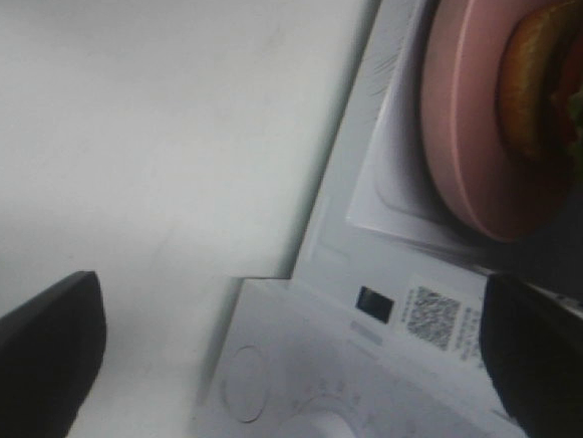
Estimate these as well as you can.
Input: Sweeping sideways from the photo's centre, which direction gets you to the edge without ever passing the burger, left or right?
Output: left
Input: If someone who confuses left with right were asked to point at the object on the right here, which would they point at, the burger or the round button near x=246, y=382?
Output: the round button
